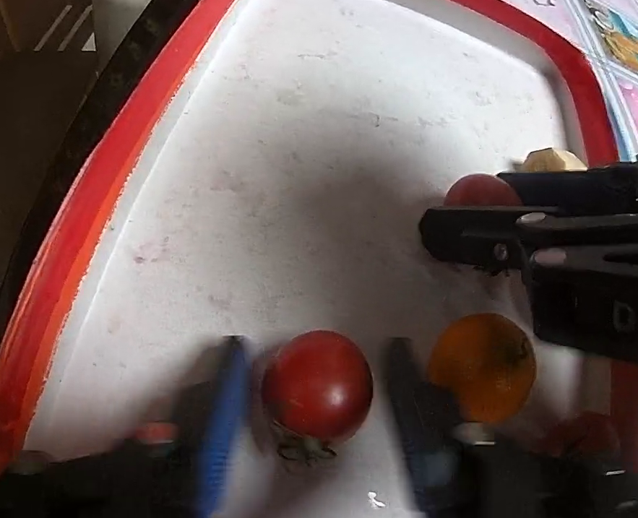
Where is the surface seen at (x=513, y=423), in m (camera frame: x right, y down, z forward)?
(0.069, 0.059, 0.141)

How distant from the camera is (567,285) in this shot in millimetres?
75

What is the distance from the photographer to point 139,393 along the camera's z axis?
0.117m

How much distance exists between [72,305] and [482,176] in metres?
0.142

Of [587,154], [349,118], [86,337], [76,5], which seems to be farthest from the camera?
[76,5]

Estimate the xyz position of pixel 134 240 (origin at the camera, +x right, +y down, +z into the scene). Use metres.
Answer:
(-0.059, -0.005, 0.134)

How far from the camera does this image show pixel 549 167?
173 millimetres

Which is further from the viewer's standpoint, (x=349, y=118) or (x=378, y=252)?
(x=349, y=118)

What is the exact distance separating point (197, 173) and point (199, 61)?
0.050 m

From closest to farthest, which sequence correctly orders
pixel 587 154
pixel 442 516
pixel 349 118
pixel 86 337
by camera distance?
pixel 442 516
pixel 86 337
pixel 349 118
pixel 587 154

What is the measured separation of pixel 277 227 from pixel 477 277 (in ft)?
0.252

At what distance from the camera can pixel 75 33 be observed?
1.036m

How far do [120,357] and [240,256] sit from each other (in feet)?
0.163

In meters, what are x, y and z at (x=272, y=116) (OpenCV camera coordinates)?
(-0.018, -0.055, 0.166)

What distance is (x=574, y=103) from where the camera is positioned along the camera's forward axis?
218 mm

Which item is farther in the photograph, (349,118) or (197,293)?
(349,118)

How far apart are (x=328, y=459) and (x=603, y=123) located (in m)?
0.210

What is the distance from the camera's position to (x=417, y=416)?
8.4 cm

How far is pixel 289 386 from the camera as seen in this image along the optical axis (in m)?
0.103

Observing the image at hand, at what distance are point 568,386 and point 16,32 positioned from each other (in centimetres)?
118.0

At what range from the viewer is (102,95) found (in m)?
0.174

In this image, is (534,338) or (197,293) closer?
(197,293)

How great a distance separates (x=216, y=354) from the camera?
12.7 cm
